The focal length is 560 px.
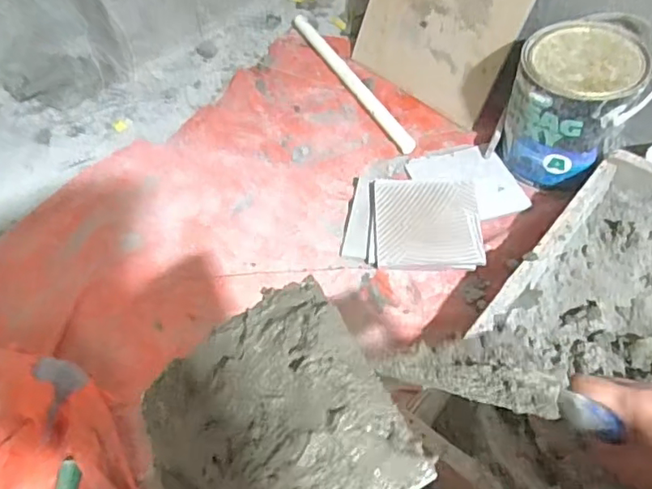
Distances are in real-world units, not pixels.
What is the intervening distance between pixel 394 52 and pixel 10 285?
76.4 centimetres

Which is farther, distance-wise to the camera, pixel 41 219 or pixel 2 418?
pixel 41 219

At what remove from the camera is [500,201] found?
870 mm

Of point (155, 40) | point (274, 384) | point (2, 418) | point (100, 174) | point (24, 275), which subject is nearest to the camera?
point (274, 384)

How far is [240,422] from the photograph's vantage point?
328 millimetres

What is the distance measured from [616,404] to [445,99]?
67.0 cm

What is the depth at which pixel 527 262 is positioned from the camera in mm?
706

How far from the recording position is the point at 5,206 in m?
0.934

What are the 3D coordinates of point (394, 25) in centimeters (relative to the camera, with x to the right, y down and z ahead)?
(12.2, -39.5, 101.8)

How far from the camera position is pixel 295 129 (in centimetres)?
99.6

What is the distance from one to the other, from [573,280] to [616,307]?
5.9 centimetres

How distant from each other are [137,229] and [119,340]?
0.187 m

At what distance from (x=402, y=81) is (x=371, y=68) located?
0.248 feet

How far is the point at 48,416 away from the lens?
622 millimetres

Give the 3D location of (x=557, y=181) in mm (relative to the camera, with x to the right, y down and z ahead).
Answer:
(339, -92, 842)

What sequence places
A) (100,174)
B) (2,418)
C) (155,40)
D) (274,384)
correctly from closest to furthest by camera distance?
(274,384)
(2,418)
(100,174)
(155,40)

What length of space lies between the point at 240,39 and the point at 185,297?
631 mm

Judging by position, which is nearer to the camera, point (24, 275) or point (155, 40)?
point (24, 275)

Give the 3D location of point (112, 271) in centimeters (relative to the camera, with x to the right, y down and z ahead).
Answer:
(-32.2, 4.1, 82.6)

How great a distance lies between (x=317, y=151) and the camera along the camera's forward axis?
95.1 centimetres

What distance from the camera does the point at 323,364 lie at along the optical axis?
1.028ft

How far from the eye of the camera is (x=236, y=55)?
1.144 meters

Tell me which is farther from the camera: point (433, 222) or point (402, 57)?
point (402, 57)
